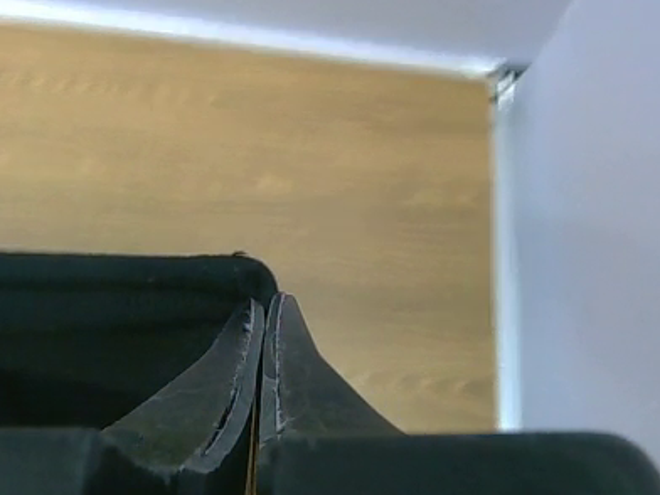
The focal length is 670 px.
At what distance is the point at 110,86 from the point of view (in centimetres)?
57.8

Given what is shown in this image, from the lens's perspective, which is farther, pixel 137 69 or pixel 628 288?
pixel 137 69

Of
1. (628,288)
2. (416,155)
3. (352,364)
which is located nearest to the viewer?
(628,288)

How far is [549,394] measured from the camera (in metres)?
0.501

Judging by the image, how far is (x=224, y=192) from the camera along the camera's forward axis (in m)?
0.561

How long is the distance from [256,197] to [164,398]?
0.481 m

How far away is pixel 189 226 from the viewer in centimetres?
54.5

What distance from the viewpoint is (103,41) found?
59.2cm

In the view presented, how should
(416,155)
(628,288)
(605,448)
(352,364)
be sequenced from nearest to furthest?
(605,448) < (628,288) < (352,364) < (416,155)

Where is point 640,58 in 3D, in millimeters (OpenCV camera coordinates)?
(190, -116, 413)

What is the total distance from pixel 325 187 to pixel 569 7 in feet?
0.815

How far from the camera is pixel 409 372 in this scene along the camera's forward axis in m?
0.534

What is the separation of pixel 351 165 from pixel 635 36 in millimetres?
249

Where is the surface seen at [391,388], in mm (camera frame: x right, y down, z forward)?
(47, 110, 528)

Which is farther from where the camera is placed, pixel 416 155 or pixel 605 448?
pixel 416 155

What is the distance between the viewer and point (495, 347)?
553 millimetres

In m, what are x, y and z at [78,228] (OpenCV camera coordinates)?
(-0.204, -0.016, 0.529)

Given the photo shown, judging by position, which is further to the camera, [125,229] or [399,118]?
[399,118]

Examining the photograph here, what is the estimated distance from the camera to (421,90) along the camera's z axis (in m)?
0.631

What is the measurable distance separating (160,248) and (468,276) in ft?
0.846

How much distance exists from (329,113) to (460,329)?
223 mm

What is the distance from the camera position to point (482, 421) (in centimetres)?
53.1

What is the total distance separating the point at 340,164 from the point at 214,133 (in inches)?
4.50
